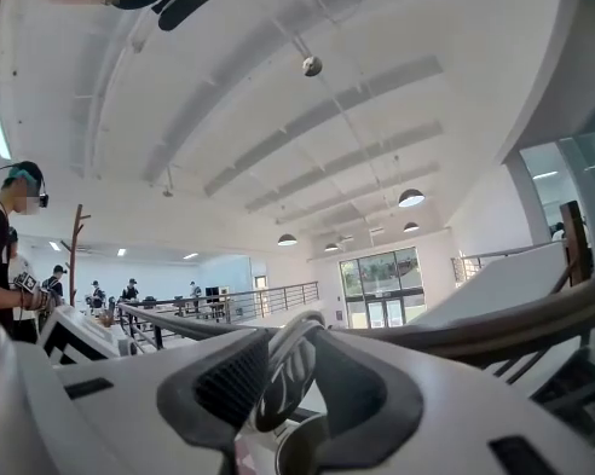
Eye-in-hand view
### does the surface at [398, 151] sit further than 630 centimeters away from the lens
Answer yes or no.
No.

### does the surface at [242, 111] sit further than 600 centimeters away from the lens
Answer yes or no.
No.

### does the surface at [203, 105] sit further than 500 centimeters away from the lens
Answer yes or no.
No.

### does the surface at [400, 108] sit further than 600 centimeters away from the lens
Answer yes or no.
No.

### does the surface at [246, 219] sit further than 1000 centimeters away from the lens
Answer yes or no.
No.

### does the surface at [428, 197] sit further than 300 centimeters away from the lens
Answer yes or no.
Yes.

